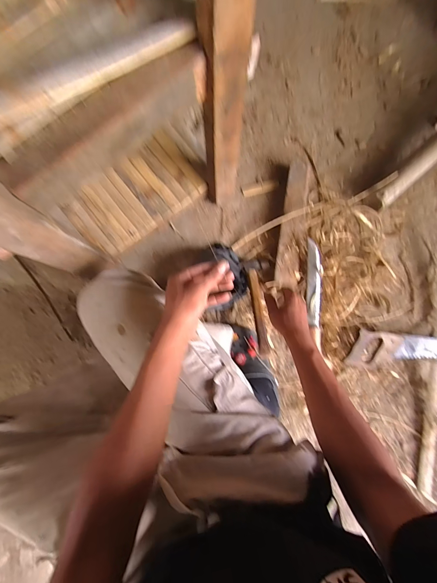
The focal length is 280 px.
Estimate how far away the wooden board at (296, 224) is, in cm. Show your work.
Endpoints: (301, 160), (285, 286)
True size ≈ 32.6 cm
Size in the image = √((301 - 285)² + (286 - 160)²) = 127 px
Depth = focal length × true size / size in the image = 280 × 32.6 / 127 = 71.9 cm
